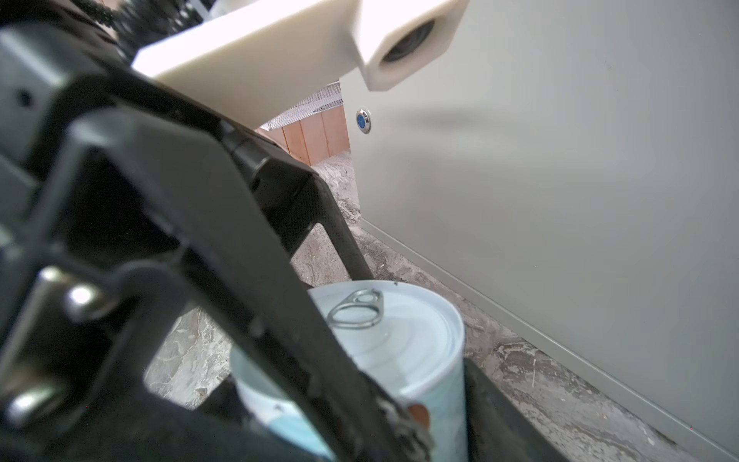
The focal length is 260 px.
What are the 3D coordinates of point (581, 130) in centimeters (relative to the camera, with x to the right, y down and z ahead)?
(13.6, -5.2, 15.2)

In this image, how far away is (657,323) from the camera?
0.526 ft

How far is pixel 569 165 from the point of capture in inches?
6.45

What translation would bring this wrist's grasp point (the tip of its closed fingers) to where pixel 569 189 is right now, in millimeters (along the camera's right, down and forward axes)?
(145, -73, 75)

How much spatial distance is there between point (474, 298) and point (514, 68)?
21.2cm

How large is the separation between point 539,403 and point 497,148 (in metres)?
0.197

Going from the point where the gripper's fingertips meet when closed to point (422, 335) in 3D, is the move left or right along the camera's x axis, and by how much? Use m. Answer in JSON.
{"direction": "right", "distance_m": 0.023}

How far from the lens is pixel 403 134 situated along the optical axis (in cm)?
27.2

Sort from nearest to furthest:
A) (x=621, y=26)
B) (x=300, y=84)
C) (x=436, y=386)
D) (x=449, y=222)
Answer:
1. (x=436, y=386)
2. (x=300, y=84)
3. (x=621, y=26)
4. (x=449, y=222)

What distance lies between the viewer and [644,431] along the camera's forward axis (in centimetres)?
18.8

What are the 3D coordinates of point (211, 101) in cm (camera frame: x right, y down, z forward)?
(-4.2, -3.5, 7.8)

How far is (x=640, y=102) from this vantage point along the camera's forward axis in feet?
0.422

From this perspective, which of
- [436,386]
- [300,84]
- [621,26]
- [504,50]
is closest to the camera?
[436,386]

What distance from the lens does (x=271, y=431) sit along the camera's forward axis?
5.8 centimetres

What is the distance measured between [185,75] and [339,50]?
4.4 centimetres

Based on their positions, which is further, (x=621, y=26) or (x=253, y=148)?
(x=621, y=26)

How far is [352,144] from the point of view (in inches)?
14.21

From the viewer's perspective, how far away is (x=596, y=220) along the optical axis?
0.164 metres

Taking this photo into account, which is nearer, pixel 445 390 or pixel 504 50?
pixel 445 390

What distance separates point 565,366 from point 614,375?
35mm

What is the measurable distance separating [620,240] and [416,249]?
200 millimetres

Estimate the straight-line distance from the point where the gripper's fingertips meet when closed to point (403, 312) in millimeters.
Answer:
29

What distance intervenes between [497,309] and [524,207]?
0.118 meters

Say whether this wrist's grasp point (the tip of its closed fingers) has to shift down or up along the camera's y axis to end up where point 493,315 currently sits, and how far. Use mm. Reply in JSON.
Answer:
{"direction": "down", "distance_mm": 39}

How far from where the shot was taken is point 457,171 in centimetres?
23.6

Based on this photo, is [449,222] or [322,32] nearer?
[322,32]

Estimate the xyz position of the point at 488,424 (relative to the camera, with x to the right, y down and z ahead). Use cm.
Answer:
(3.9, 5.3, 7.3)
